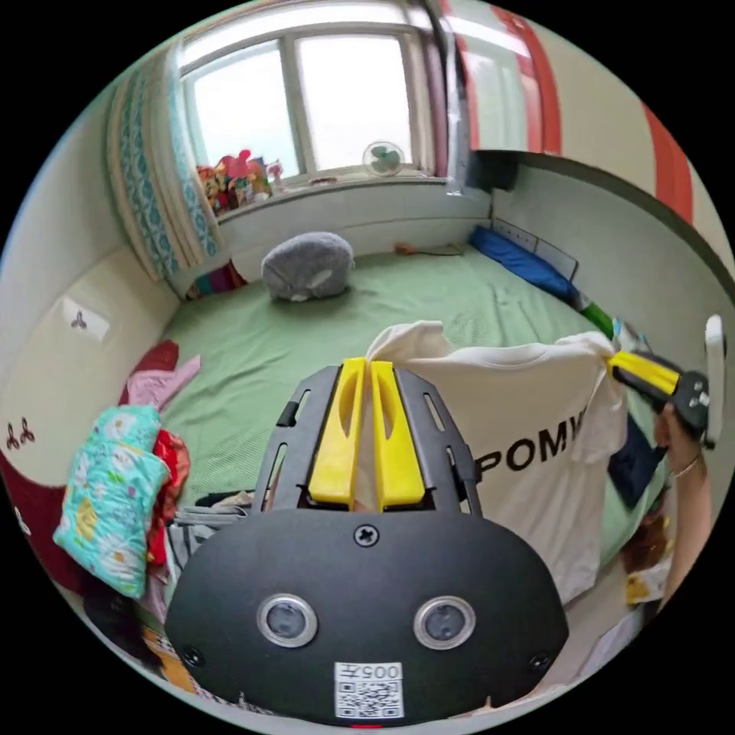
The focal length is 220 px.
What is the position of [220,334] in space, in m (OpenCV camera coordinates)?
(-0.680, -0.177, 0.815)

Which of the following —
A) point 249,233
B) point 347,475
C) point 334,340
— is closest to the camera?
point 347,475

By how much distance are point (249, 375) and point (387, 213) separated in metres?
1.122

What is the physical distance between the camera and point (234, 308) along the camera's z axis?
941 millimetres

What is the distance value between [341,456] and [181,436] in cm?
76.5

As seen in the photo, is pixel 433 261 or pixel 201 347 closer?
pixel 201 347

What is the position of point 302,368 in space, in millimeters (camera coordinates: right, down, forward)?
(-217, -19, 647)

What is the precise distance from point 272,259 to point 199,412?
2.106 ft

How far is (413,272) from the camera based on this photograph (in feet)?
3.303

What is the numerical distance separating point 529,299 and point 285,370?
105.4 centimetres

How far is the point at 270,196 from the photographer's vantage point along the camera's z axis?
82.7cm

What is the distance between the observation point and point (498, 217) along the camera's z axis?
3.579ft

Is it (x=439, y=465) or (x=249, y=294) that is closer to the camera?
(x=439, y=465)

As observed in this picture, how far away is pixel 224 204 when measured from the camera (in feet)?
2.540

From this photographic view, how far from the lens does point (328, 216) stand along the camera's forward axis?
984mm

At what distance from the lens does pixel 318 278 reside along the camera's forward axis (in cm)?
82.6

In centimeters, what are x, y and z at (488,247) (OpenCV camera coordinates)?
(72.6, -79.2, 109.3)

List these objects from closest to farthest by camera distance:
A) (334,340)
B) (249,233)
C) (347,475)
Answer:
(347,475) → (334,340) → (249,233)

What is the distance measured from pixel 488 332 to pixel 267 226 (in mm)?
1204

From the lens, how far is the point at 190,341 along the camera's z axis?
0.813 metres

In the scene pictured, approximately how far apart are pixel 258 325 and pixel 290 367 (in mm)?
338

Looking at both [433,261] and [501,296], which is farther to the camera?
[433,261]

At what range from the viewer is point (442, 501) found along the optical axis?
0.061m
